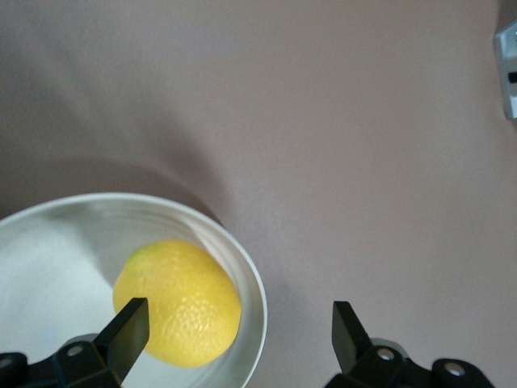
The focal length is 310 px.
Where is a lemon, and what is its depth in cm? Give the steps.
Location: (178, 303)
Endpoints: (137, 250), (220, 354)
Span in pixels = sqrt((220 - 137)^2 + (354 - 250)^2) = 133 px
Real span ≈ 7.2 cm
Distance = focal length * real span / span in pixels = 310 * 7.2 / 133 = 16.8 cm
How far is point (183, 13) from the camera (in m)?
0.181
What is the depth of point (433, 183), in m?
0.279
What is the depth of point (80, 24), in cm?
16.5
